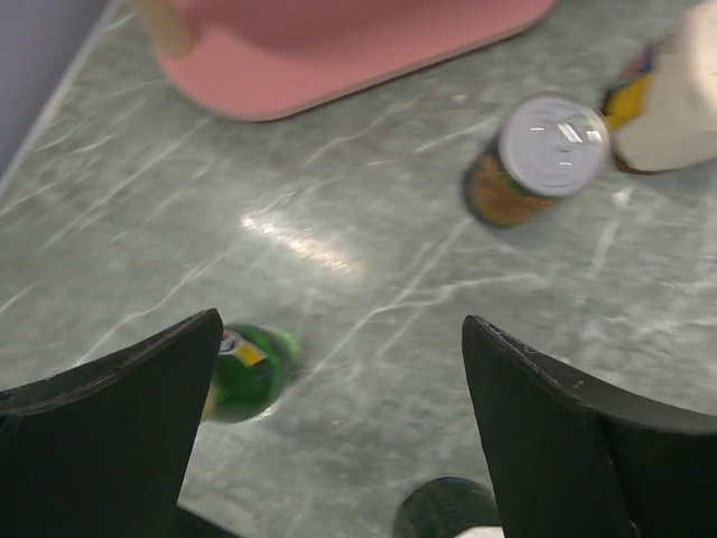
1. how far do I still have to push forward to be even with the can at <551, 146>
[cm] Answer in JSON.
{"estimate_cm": 17}
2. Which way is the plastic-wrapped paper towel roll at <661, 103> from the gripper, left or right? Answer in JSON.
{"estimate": "right"}
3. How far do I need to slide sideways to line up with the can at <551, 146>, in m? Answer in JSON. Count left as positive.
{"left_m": -0.13}
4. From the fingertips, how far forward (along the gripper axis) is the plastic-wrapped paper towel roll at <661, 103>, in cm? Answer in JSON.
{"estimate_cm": 23}
